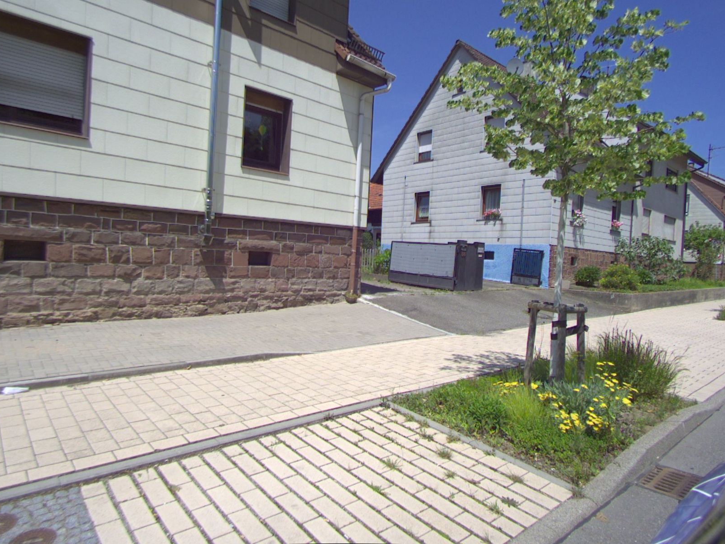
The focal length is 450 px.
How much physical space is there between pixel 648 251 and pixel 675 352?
1403 centimetres

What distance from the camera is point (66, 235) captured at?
21.2 feet

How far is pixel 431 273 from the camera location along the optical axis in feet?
45.4

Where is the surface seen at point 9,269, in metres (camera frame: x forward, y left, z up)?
(6.06, 4.90, 0.04)

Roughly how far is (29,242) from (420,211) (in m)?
17.4

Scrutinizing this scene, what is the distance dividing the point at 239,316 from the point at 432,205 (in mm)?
14313

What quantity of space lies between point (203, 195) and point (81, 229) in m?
1.97

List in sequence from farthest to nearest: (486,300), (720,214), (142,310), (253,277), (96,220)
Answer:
(720,214)
(486,300)
(253,277)
(142,310)
(96,220)

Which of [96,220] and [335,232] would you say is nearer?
[96,220]

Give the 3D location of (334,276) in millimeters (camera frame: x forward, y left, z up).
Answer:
(9868, 629, -100)

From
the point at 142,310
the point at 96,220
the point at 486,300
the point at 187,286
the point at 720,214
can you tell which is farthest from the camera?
the point at 720,214

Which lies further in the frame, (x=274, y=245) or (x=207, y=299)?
(x=274, y=245)

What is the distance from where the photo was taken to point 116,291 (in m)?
6.95

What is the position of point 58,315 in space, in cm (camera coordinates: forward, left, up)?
(643, 446, -61)

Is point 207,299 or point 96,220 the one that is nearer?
point 96,220

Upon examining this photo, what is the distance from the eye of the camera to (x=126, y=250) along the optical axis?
7.02 metres

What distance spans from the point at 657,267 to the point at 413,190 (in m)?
11.3

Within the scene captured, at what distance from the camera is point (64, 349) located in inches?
203

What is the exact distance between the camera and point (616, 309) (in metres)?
14.6

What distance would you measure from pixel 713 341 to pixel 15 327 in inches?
488

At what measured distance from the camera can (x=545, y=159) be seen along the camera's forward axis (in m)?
4.42

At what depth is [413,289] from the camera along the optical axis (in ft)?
42.9

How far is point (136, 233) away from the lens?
23.3 ft
